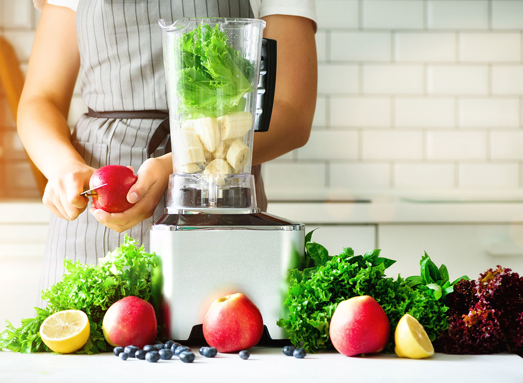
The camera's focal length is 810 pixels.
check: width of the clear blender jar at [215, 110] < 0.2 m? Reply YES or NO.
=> YES.
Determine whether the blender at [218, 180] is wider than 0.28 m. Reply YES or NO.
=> NO.
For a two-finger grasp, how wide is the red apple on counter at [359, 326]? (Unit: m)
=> 0.081 m.
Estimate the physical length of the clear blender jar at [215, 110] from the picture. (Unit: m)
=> 0.266 m.
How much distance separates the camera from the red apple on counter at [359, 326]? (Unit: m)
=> 1.027 m.
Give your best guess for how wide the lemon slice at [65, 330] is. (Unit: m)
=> 0.063 m.
